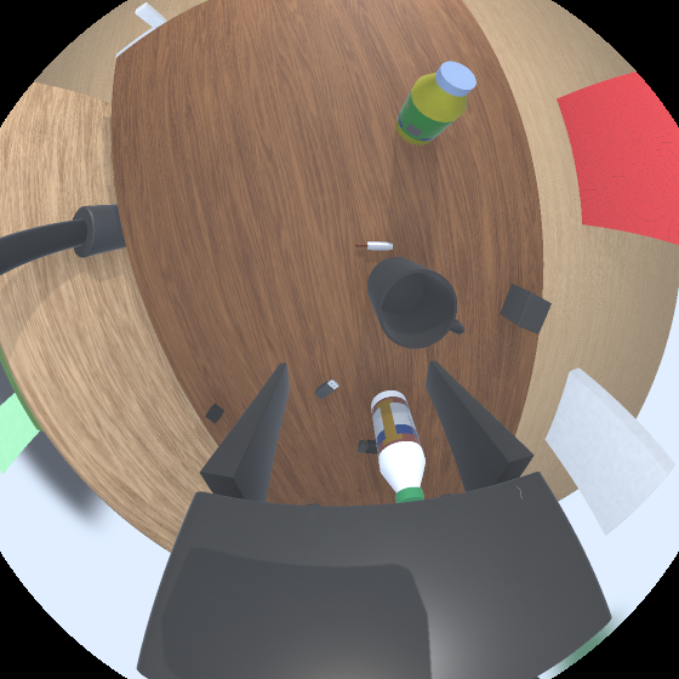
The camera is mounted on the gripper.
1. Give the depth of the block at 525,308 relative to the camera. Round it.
25 cm
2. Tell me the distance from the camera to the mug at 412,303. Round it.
30 cm
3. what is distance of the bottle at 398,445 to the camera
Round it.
26 cm
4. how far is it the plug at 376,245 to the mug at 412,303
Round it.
9 cm
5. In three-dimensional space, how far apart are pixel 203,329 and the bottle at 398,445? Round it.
30 cm
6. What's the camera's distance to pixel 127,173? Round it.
21 cm
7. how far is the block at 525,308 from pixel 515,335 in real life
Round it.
8 cm
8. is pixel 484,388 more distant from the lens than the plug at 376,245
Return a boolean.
true
